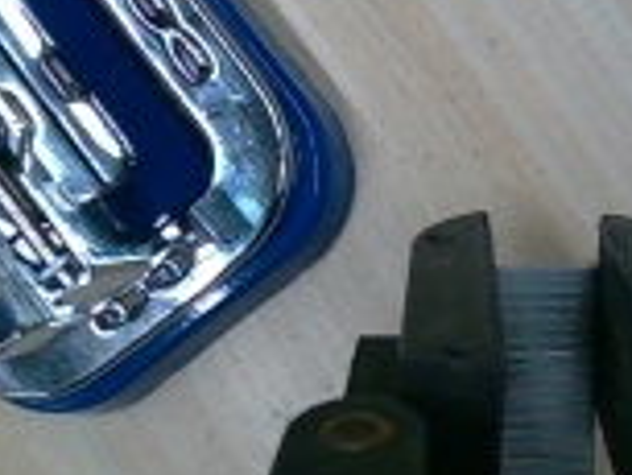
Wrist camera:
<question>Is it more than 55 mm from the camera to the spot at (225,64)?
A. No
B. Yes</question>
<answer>B.</answer>
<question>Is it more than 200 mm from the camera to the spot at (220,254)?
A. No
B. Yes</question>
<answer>A.</answer>
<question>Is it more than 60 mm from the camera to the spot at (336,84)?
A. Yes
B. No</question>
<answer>A.</answer>
